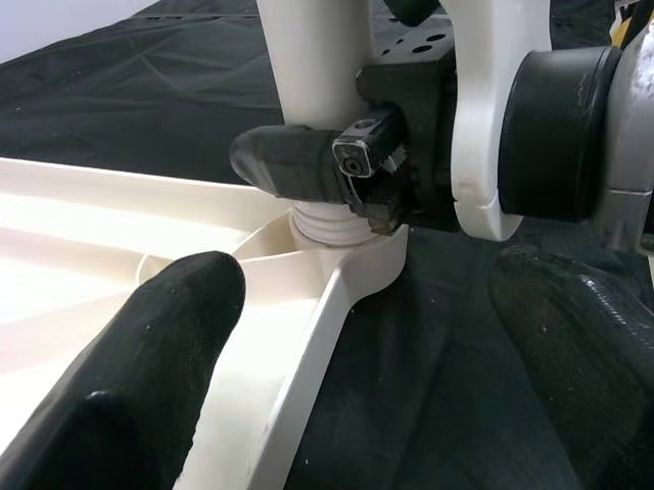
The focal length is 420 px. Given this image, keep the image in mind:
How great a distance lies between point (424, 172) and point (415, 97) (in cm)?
2.0

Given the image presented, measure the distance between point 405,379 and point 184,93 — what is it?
1.024 feet

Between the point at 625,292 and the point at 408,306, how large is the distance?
124mm

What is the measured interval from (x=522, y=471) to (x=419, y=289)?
81 millimetres

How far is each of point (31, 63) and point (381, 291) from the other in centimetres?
46.4

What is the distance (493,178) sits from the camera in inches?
4.10

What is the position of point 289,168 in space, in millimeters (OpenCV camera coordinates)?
(-13, -24, 137)

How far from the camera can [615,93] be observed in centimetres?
8.9

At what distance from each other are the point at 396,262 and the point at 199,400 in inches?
5.08

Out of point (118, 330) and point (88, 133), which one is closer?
point (118, 330)

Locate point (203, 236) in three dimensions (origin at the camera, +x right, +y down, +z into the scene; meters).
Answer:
(-0.063, -0.003, 0.208)

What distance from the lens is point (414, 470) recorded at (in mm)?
141

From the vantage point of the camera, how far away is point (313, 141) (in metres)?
0.13

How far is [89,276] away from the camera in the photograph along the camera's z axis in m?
0.21

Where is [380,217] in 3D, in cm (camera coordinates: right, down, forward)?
(1.5, -0.7, 12.2)

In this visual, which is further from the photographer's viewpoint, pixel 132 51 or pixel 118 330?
pixel 132 51

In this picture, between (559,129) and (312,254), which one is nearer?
(559,129)

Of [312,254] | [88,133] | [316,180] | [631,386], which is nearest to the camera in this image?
[631,386]

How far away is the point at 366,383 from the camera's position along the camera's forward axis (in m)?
0.17

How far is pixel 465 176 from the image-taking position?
104 mm

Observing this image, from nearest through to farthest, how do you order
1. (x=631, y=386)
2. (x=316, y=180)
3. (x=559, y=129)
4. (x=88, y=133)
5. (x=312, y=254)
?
(x=631, y=386) < (x=559, y=129) < (x=316, y=180) < (x=312, y=254) < (x=88, y=133)

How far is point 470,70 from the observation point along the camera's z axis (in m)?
0.10

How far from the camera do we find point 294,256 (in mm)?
174
